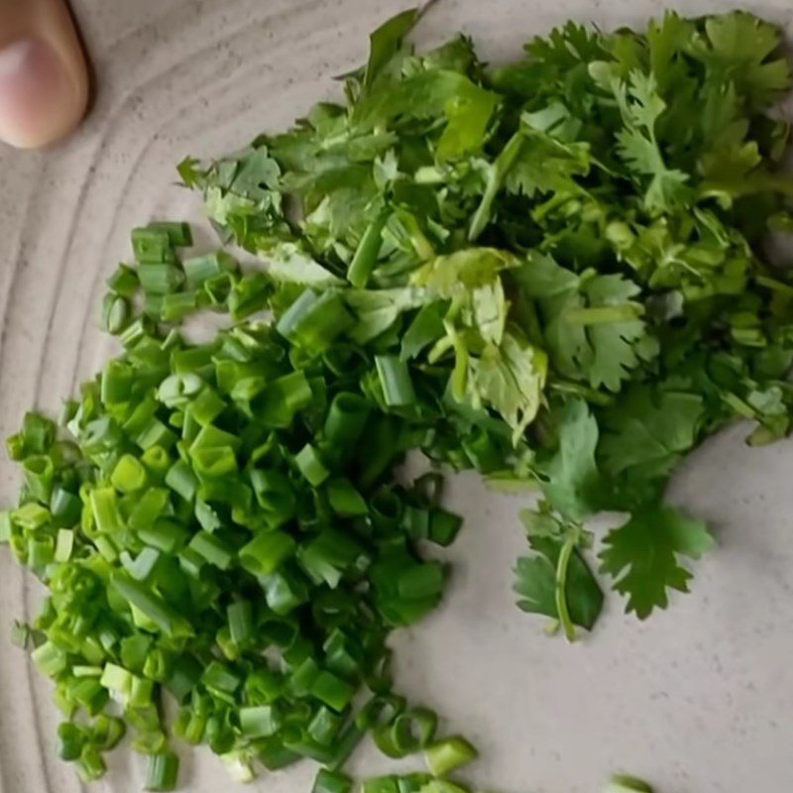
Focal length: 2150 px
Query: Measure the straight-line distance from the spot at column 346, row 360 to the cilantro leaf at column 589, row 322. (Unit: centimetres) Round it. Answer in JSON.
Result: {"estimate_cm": 5}
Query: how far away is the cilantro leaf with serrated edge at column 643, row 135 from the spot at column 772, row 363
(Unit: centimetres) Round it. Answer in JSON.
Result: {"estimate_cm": 4}
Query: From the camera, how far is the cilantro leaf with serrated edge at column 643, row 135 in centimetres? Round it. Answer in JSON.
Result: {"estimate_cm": 34}
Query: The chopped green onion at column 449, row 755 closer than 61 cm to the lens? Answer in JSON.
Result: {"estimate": true}
